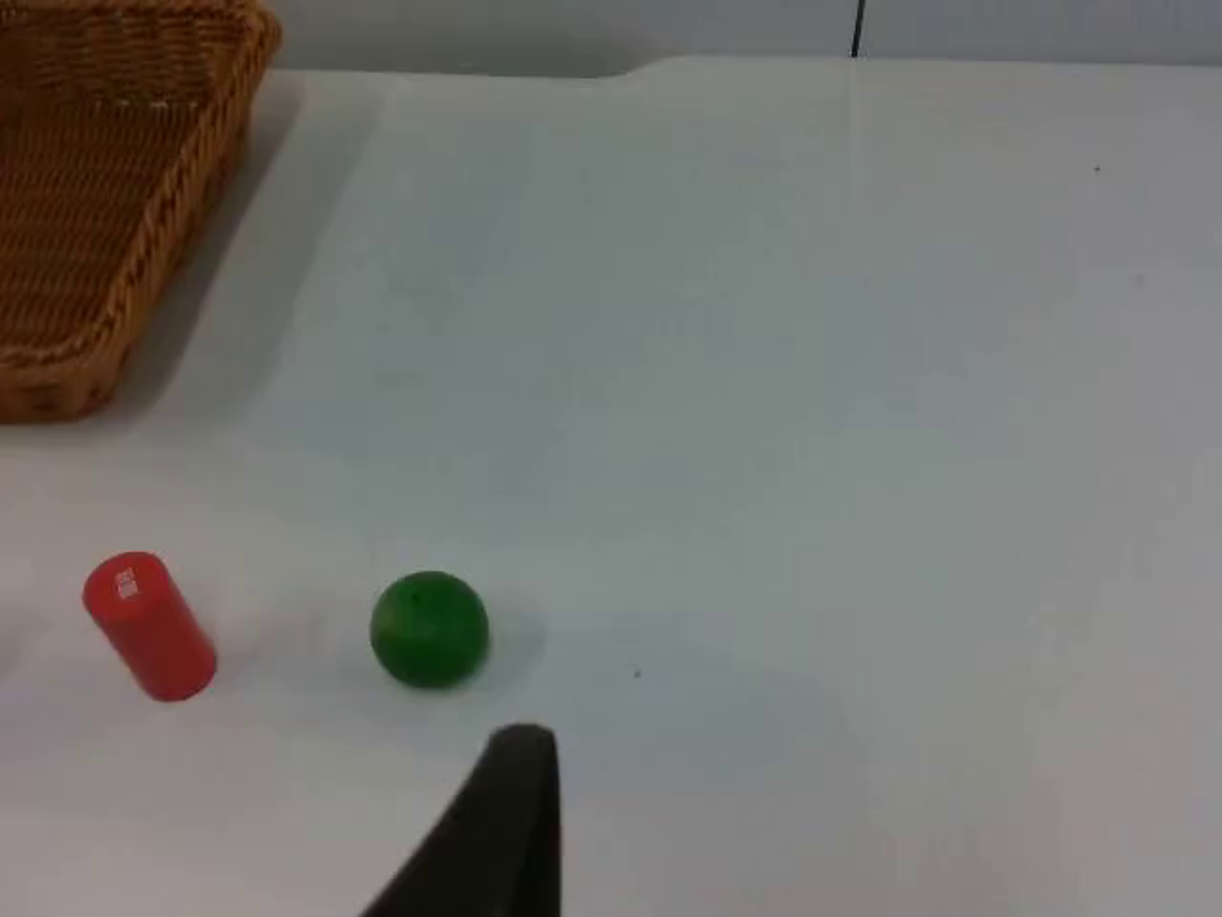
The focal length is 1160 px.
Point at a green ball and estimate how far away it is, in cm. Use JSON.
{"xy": [430, 627], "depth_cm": 41.6}
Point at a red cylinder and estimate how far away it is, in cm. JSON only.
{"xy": [151, 623], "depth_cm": 40.5}
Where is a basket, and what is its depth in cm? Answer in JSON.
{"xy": [134, 316], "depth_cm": 52.8}
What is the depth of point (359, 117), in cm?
69.4
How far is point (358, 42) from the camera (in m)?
0.759
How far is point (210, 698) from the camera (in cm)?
44.2
